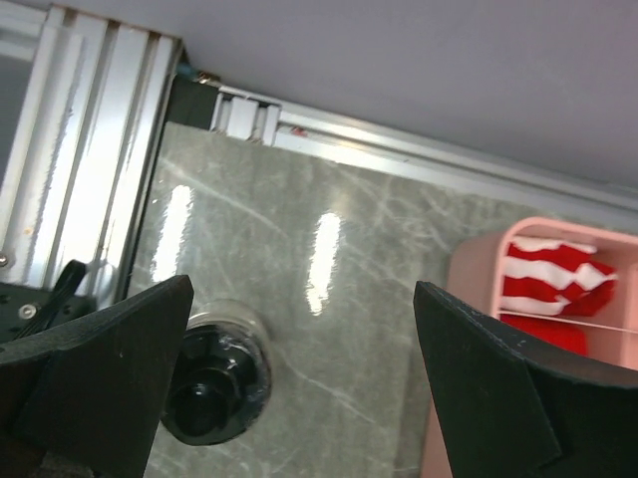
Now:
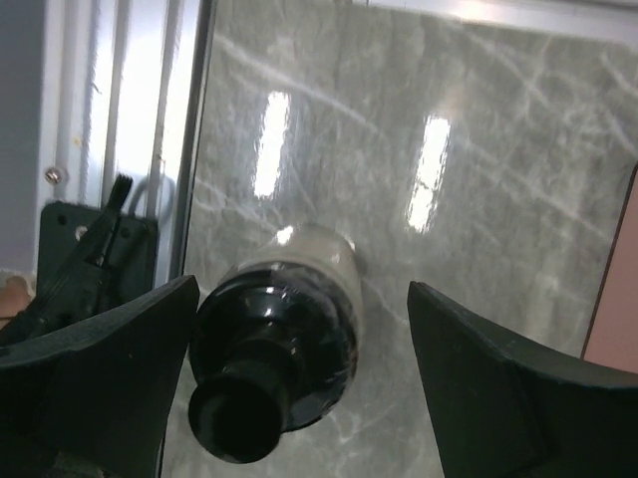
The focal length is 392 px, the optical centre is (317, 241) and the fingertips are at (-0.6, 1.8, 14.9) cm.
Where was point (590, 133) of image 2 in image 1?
[420, 237]
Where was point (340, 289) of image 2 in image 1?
[260, 340]
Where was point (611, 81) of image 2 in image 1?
[428, 205]
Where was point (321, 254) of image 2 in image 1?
[244, 317]
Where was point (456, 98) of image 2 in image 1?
[334, 211]
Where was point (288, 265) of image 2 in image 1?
[224, 322]
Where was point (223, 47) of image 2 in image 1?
[166, 166]
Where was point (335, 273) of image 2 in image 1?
[256, 330]
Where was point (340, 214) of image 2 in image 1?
[253, 292]
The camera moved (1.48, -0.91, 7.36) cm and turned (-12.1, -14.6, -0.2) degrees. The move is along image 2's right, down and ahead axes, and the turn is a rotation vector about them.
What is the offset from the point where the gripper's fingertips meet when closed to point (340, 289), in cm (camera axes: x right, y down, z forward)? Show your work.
Match in image 1: (260, 340)
Lens distortion: small
Without the rotation = (260, 340) rotated by (12.1, 14.6, 0.2) degrees = (361, 255)
Parallax in y = 255 - 289 = -34 px
Pixels from centre = 255 - 241 = 14 px
Depth = (focal length · move down - pixels from centre · move ahead) / parallax = (392 · (-0.91) - 14 · 7.36) / (-34) = (-356.72 - 103.04) / (-34) = -459.76 / (-34) = 13.5 cm
Right of the camera = (x - centre x) · depth / focal length = (340 - 317) · 13.5 / 392 = 0.8 cm
Down from the camera = (y - centre y) · depth / focal length = (289 - 241) · 13.5 / 392 = 1.7 cm
Offset = (right, down, depth) - fingertips = (0.8, 1.7, 13.5) - (-0.6, 1.8, 14.9) = (1.4, -0.1, -1.4) cm
Between the fingers? maybe
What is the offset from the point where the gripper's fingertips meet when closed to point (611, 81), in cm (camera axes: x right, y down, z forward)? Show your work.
Match in image 1: (428, 205)
Lens distortion: small
Without the rotation = (428, 205) rotated by (12.1, 14.6, 0.2) degrees = (556, 109)
Parallax in x = 556 - 611 = -55 px
Pixels from centre = 556 - 317 = 239 px
Depth = (focal length · move right - pixels from centre · move ahead) / parallax = (392 · 1.48 - 239 · 7.36) / (-55) = (580.16 - 1759.04) / (-55) = -1178.88 / (-55) = 21.4 cm
Right of the camera ≈ 16.3 cm
Down from the camera ≈ -8.9 cm
Offset = (right, down, depth) - fingertips = (16.3, -8.9, 21.4) - (-0.6, 1.8, 14.9) = (16.9, -10.7, 6.5) cm
Between the fingers? no
